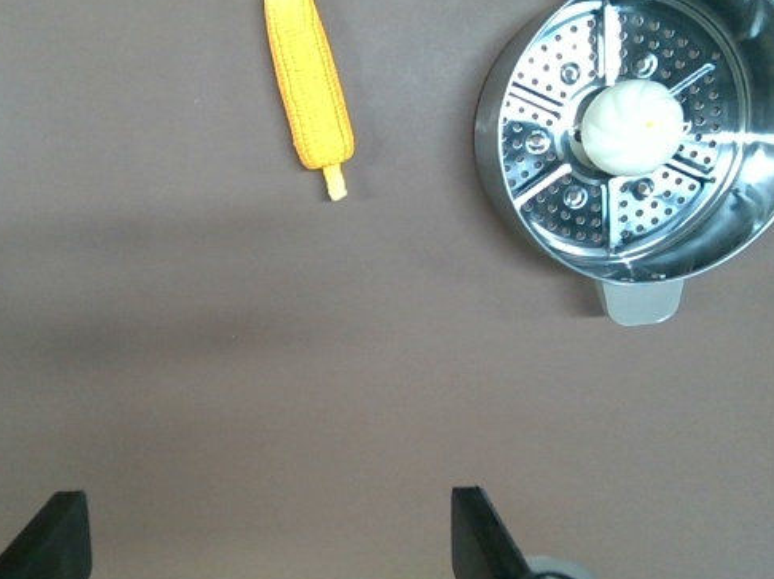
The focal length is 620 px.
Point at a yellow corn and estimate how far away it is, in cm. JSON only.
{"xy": [300, 48], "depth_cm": 48.4}
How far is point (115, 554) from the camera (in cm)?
63.7
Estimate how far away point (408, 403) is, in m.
0.594
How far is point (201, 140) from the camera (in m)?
0.543
